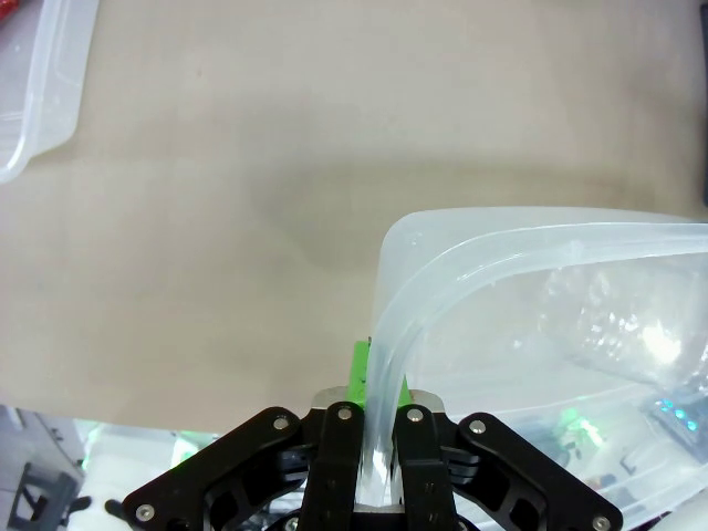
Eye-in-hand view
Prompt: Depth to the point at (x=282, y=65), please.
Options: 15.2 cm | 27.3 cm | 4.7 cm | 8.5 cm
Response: 27.3 cm

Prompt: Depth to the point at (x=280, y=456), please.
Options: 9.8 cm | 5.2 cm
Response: 9.8 cm

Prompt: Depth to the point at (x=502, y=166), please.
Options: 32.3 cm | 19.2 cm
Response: 32.3 cm

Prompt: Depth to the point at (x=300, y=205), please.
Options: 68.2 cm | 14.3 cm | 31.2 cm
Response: 31.2 cm

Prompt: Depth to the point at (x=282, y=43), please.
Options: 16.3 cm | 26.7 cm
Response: 26.7 cm

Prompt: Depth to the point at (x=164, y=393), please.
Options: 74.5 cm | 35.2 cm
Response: 35.2 cm

